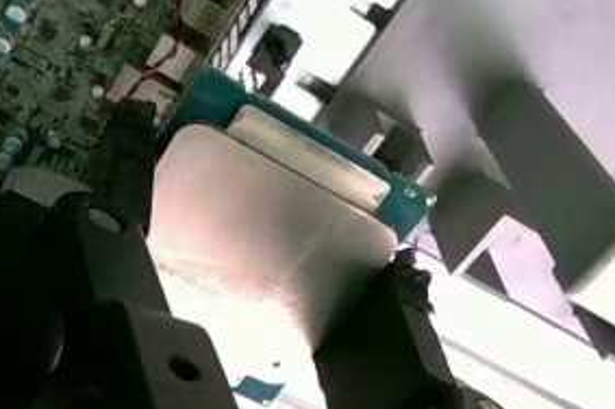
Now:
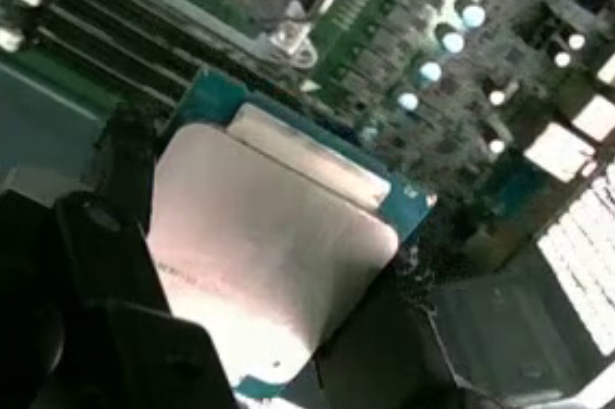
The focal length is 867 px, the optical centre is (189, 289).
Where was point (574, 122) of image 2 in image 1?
[149, 64]
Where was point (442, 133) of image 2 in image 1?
[54, 80]
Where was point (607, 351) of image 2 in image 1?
hidden
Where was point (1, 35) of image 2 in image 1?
out of view
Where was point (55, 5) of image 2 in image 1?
out of view
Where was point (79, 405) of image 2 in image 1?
on the gripper
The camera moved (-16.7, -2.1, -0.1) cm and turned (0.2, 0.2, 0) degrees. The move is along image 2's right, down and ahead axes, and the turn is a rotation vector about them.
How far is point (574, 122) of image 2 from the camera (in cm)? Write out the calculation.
Match in image 1: (149, 64)
Lens distortion: small
With the camera's turn undone = (149, 64) rotated by (-0.2, -0.2, 0) degrees = (146, 67)
Parallax in x = 146 − 574 = -428 px
Pixels from centre = 146 − 189 = -43 px
Depth = (focal length × move right − pixels from centre × move ahead) ÷ parallax = (867 × (-16.7) − (-43) × (-0.1)) ÷ (-428) = (-14478.9 − 4.3) ÷ (-428) = -14483.2 ÷ (-428) = 33.8 cm
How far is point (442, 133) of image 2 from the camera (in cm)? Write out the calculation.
Match in image 1: (54, 80)
Lens distortion: small
With the camera's turn undone = (54, 80) rotated by (-0.2, -0.2, 0) degrees = (51, 83)
Parallax in x = 51 − 442 = -391 px
Pixels from centre = 51 − 189 = -138 px
Depth = (focal length × move right − pixels from centre × move ahead) ÷ parallax = (867 × (-16.7) − (-138) × (-0.1)) ÷ (-391) = (-14478.9 − 13.8) ÷ (-391) = -14492.7 ÷ (-391) = 37.1 cm
